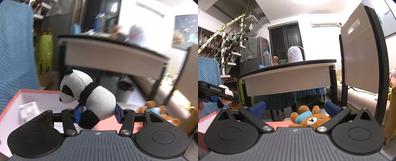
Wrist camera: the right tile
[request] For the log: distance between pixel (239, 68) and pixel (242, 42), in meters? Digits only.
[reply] 0.814
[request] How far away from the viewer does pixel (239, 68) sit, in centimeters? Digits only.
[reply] 232.6
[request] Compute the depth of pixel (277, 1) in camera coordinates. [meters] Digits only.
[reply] 1.549
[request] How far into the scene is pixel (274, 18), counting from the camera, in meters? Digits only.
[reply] 2.303
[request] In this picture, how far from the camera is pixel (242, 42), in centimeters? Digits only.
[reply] 186.9
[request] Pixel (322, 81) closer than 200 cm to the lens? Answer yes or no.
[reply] yes
